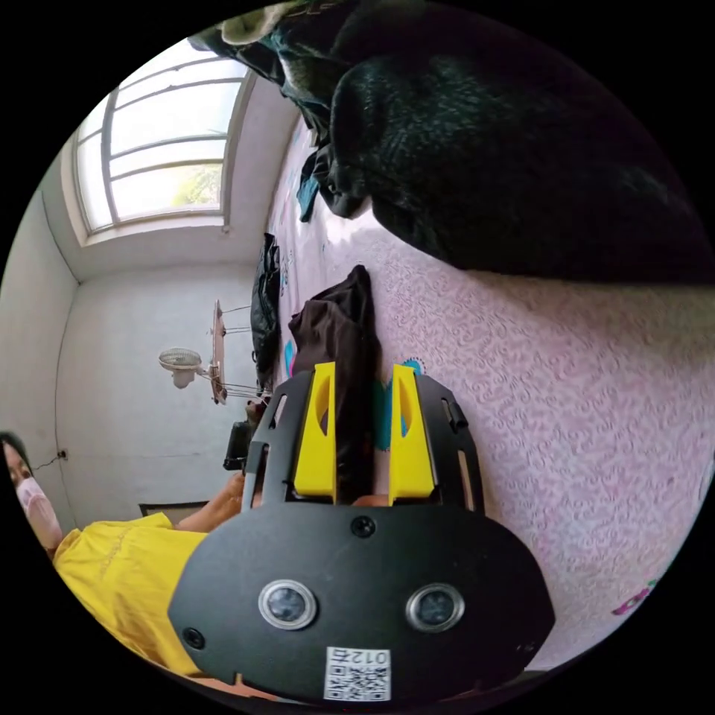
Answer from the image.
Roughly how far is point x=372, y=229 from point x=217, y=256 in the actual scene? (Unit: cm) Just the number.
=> 323
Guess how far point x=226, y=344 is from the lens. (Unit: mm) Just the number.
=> 2262
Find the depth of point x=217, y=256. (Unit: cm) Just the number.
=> 238
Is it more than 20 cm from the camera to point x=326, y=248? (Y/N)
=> Y.
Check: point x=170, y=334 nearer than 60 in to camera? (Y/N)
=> N.
